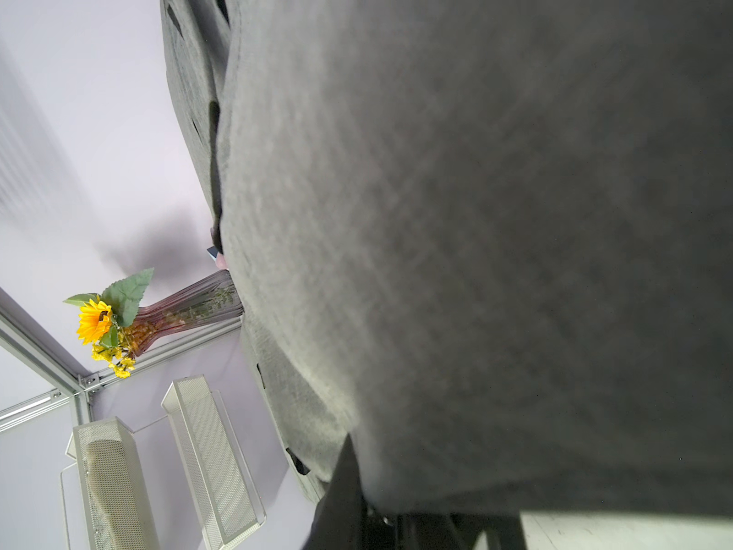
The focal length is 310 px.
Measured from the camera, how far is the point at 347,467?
0.077 m

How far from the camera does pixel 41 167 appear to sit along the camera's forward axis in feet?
1.555

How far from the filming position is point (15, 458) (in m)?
0.706

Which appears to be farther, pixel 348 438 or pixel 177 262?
pixel 177 262

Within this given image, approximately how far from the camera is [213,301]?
2.201ft

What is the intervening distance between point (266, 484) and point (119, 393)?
0.432 meters

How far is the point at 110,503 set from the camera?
1.931 ft

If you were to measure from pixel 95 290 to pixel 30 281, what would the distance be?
0.093 meters

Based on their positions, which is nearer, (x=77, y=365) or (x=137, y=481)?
(x=137, y=481)

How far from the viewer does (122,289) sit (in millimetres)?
554

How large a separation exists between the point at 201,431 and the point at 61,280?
385 millimetres

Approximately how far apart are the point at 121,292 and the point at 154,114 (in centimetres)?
28.6

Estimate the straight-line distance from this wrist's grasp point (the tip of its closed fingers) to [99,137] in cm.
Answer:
61.9

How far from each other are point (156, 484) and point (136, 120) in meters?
0.718

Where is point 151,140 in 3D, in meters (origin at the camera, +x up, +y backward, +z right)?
(0.209, -0.527, -0.358)

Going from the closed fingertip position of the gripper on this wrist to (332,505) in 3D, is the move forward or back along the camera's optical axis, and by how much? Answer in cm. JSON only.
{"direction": "back", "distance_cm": 2.9}

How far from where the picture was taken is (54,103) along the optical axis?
0.433 meters

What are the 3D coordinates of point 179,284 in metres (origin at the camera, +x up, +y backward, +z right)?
(-0.022, -0.763, -0.448)

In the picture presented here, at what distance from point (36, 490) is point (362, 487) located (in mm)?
997

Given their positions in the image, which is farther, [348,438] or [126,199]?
[126,199]

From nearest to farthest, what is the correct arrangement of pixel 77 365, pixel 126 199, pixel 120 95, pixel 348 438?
pixel 348 438, pixel 120 95, pixel 126 199, pixel 77 365

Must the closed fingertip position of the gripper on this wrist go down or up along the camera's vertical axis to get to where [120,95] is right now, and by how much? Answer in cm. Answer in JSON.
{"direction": "up", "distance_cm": 29.5}

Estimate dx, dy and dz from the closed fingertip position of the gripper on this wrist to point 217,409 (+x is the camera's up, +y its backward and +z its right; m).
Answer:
(-0.242, -0.641, -0.351)

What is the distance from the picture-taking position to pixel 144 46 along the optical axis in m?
0.440

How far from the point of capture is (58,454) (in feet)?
2.362

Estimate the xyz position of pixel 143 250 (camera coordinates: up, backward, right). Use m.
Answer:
(0.048, -0.656, -0.460)

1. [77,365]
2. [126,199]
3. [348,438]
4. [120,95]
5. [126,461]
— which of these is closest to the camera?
[348,438]
